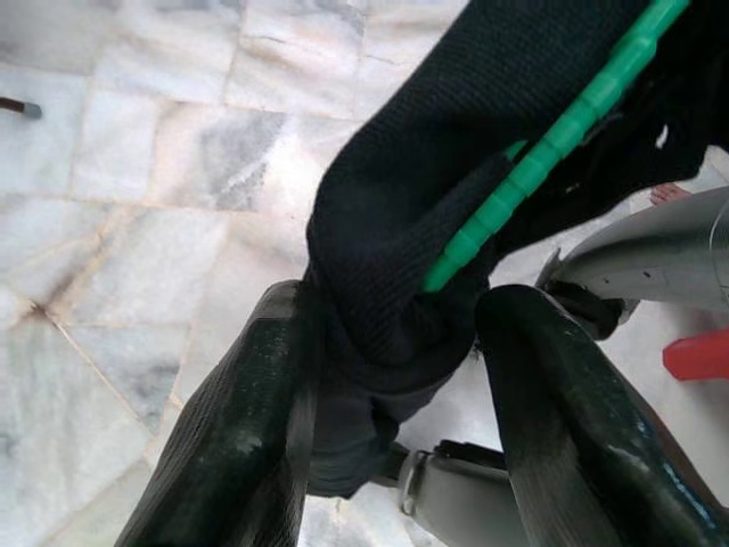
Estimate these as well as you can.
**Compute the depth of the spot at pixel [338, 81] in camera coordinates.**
approx. 965 mm

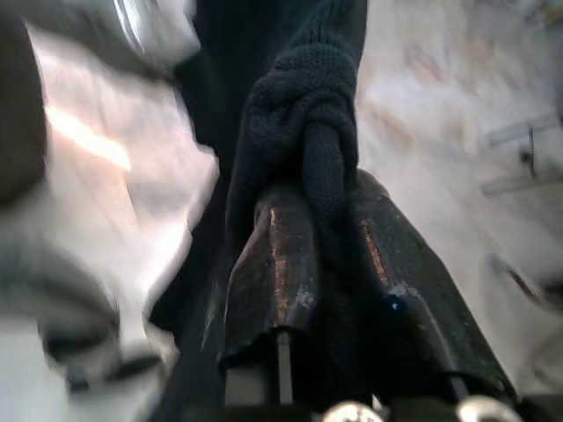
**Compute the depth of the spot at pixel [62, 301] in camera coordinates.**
approx. 395 mm

